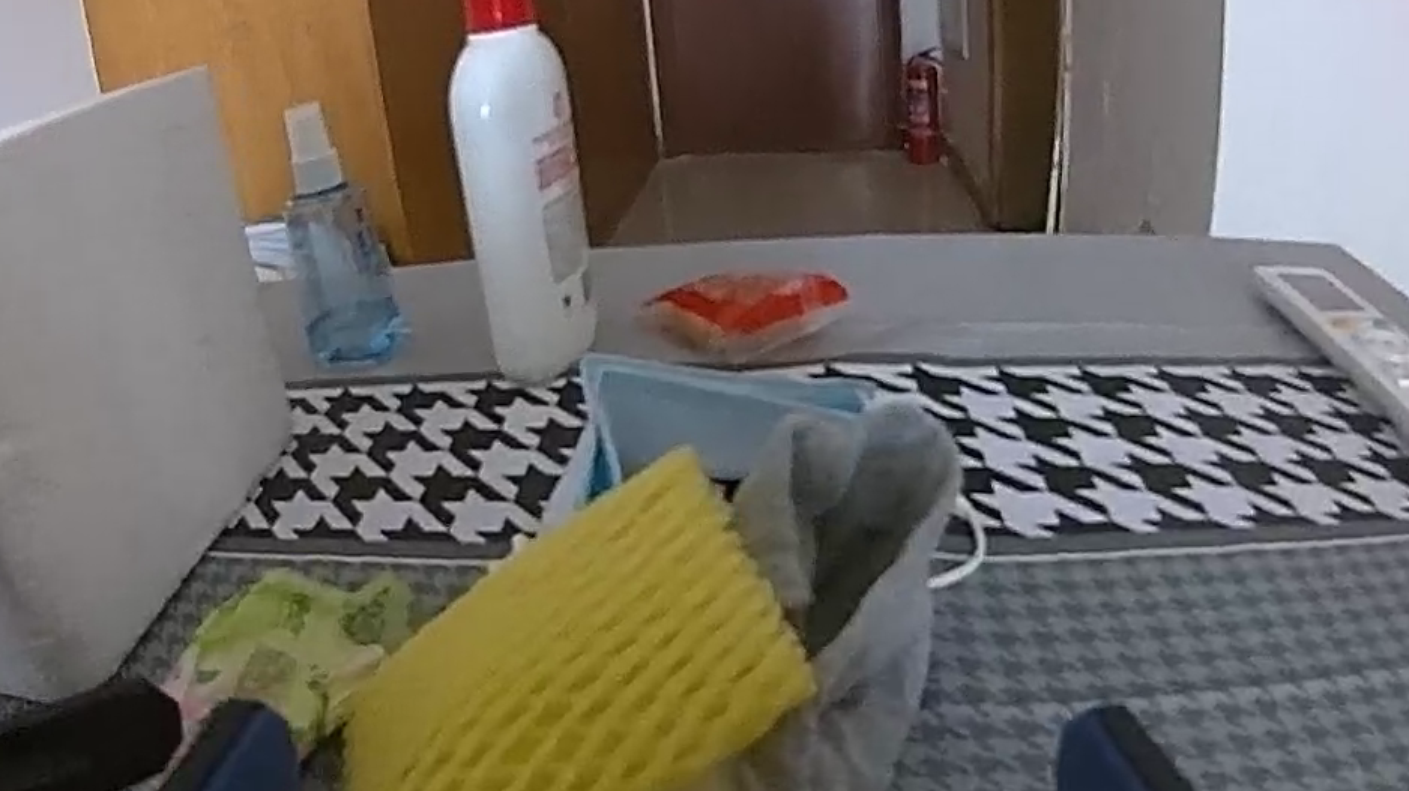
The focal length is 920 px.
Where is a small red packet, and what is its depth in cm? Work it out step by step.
Location: (735, 314)
Endpoints: (652, 317), (837, 317)
Span in pixels = 837 - 652 = 185 px
Real span ~ 8.3 cm
Distance = focal length * real span / span in pixels = 920 * 8.3 / 185 = 41.3 cm
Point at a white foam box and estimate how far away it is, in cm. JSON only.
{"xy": [26, 348], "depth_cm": 21.0}
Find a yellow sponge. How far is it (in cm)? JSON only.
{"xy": [627, 653], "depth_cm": 16.8}
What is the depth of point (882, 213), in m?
2.954
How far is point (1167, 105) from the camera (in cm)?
127.4
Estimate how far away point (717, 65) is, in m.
3.594
